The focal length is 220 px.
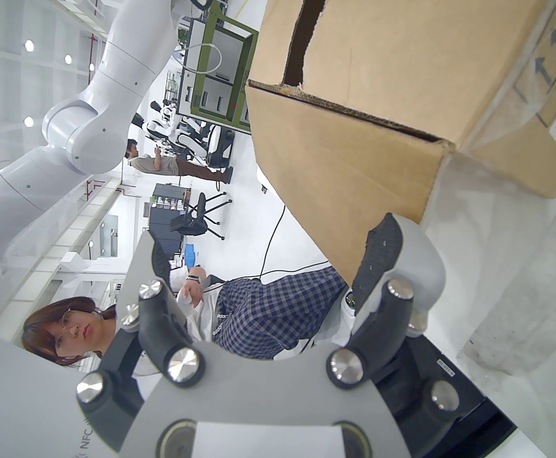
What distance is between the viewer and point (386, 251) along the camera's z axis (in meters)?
0.087

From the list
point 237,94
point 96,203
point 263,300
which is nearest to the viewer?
point 263,300

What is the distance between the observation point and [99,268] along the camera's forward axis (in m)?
5.364

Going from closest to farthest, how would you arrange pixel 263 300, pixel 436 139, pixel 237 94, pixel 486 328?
pixel 436 139
pixel 486 328
pixel 263 300
pixel 237 94

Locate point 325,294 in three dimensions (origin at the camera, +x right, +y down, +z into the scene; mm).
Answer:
(134, 191, 632)

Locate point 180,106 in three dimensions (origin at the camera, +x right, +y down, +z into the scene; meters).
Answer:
(-0.822, -1.020, 1.710)

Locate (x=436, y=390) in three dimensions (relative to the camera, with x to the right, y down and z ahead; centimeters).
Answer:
(4.8, 4.9, 6.3)

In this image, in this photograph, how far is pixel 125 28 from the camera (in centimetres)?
28.2

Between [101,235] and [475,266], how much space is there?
7.023 metres

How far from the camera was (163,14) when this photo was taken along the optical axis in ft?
0.945

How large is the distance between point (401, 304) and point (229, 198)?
10.494ft

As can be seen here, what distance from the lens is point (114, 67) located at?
0.305 metres

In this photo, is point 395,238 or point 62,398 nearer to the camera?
point 395,238

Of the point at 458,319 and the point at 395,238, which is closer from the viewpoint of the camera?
the point at 395,238

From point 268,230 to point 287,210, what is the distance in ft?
1.108

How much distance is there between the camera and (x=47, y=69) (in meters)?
3.434

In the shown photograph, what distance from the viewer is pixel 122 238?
547.4 cm

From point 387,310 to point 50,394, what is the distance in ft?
1.072

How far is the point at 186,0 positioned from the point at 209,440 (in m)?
0.507

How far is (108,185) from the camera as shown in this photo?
18.008 feet

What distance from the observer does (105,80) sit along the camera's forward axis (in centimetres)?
31.0

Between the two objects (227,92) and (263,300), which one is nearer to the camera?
(263,300)

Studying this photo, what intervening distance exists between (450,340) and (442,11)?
0.849 ft
